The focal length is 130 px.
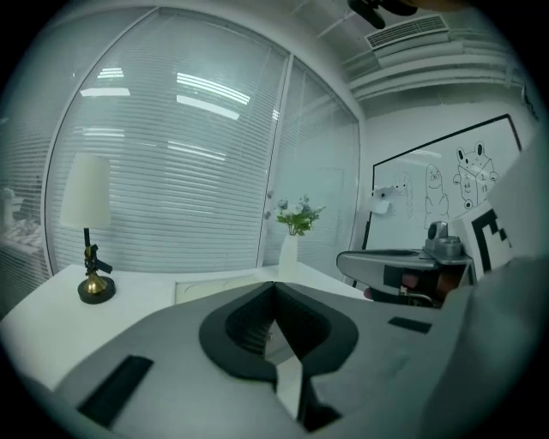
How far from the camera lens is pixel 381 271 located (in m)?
0.087

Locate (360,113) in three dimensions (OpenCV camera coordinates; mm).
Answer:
(1149, -1417, 1259)

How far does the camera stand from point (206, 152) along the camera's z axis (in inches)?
18.77

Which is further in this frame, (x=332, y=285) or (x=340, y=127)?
(x=340, y=127)

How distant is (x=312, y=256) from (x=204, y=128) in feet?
3.325

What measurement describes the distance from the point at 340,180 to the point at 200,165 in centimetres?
104.8

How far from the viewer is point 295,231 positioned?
20.98 inches

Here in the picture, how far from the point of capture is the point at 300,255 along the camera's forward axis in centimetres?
85.0

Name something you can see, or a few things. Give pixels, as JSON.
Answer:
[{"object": "whiteboard", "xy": [447, 184]}]

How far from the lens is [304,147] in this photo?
77.2 cm

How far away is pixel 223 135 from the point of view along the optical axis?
503 millimetres

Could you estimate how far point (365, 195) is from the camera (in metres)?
1.247

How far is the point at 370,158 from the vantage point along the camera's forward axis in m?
1.327

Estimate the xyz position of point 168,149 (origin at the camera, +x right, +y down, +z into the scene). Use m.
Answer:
(-0.421, -0.276, 0.392)

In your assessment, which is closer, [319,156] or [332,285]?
[332,285]

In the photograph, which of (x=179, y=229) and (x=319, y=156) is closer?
(x=179, y=229)

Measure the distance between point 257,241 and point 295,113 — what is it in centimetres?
83.4

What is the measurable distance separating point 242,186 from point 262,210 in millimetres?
156
